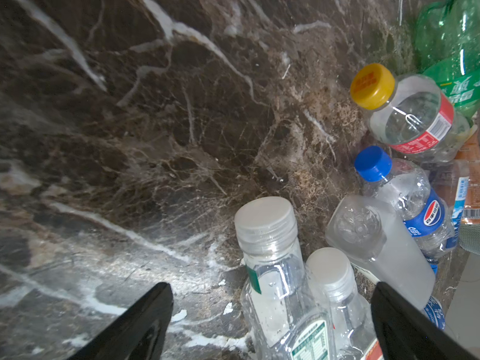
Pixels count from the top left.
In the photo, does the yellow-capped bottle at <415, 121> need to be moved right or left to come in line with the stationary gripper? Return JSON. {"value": "left"}
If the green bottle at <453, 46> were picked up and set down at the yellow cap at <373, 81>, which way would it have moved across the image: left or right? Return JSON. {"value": "left"}
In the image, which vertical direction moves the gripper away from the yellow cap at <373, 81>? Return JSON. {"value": "down"}
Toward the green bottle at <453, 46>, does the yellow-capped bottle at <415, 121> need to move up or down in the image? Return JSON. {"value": "up"}
